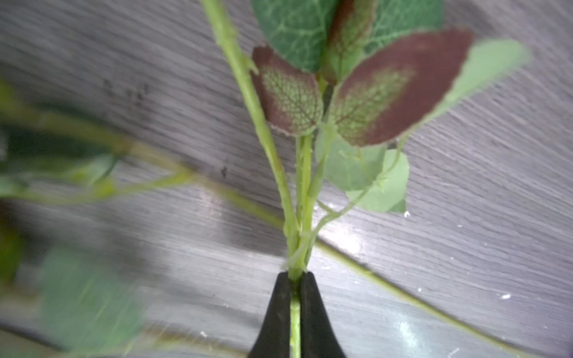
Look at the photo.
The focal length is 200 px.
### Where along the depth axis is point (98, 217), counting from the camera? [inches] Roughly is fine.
Depth: 3 inches.

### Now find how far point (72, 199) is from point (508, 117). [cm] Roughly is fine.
Somewhere around 20 centimetres.

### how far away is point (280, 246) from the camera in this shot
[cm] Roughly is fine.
Roughly 11 centimetres.

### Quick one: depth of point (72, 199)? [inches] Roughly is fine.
Its depth is about 3 inches.

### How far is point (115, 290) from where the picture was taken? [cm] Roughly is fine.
10 centimetres or so.

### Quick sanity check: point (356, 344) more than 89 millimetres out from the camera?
Yes.

